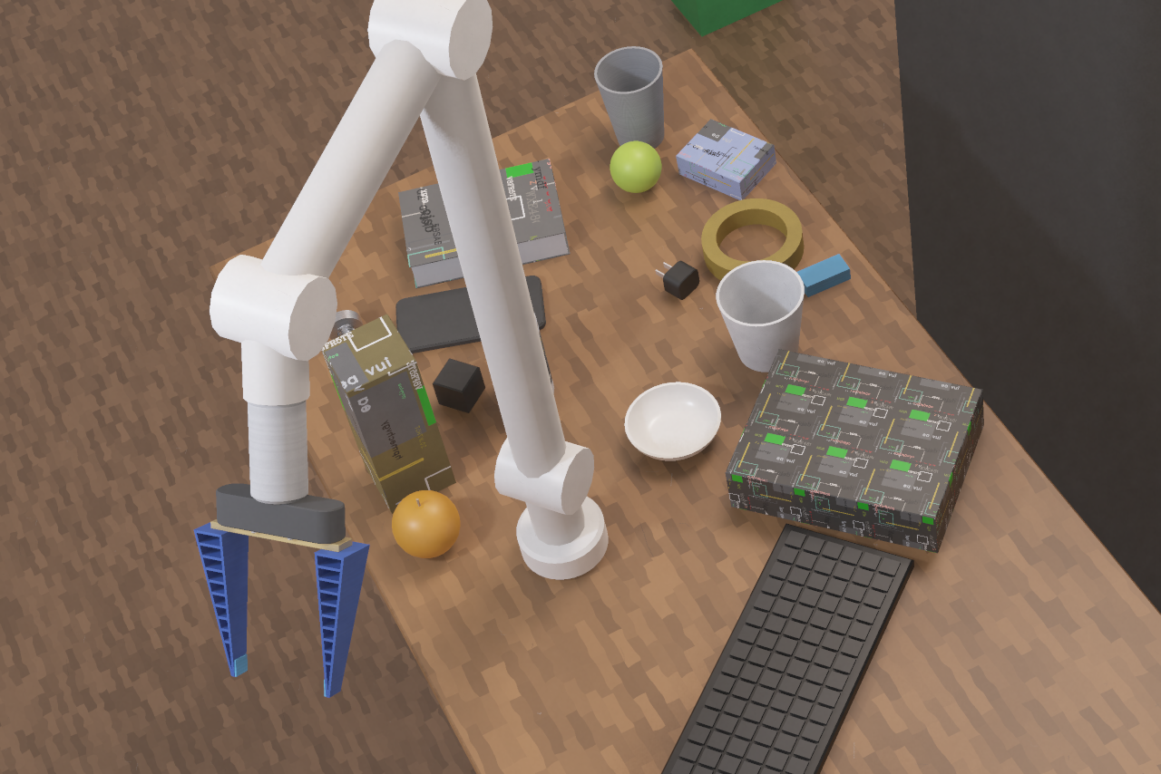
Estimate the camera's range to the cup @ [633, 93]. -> 2.50 meters
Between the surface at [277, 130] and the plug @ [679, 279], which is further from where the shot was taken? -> the surface at [277, 130]
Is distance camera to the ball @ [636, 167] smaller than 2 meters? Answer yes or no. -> no
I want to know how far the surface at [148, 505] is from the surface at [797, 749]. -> 1.57 meters
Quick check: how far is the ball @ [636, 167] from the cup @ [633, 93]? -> 0.08 meters
